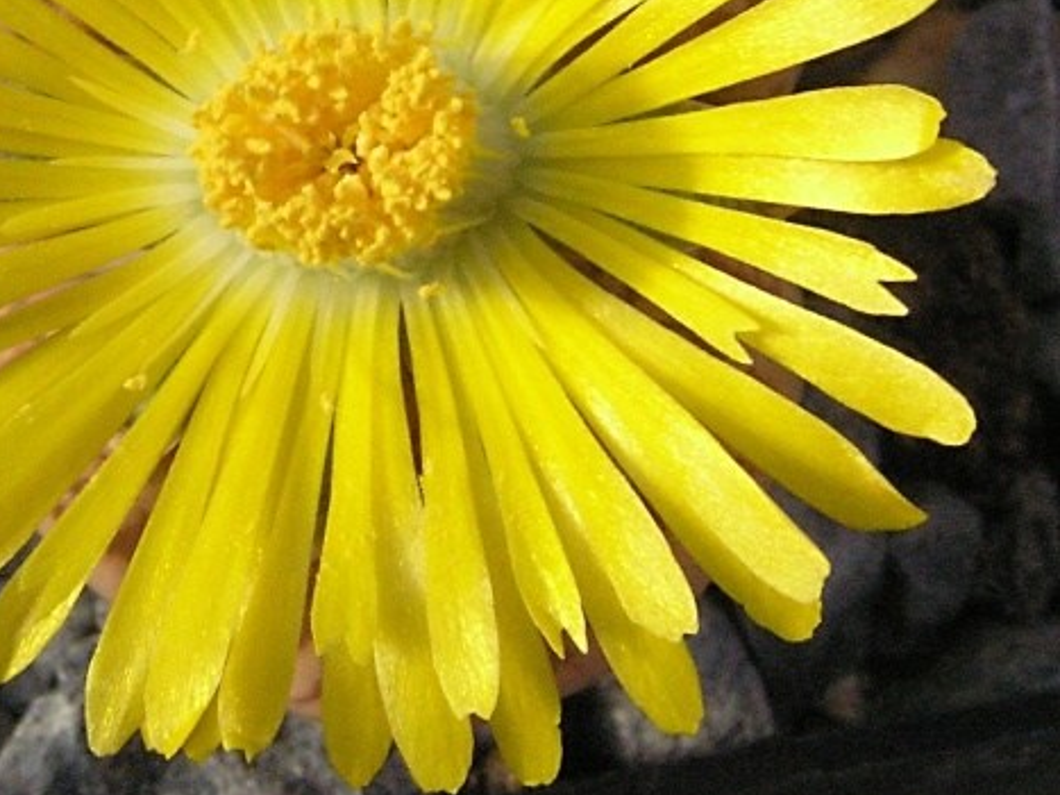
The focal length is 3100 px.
Operator: So how long's the narrow yellow petal seen at <173, 514> (cm)? Tell me briefly.
Robot: 1.3 cm or so.
Operator: distance the flower center seen at <339, 146> and the narrow yellow petal seen at <173, 514>
In cm, please. Tell me briefly.
Robot: roughly 1.0 cm
Operator: What distance separates the narrow yellow petal seen at <173, 514> from the camera (cm)? Tell me briefly.
Robot: I'd say 7.8 cm.
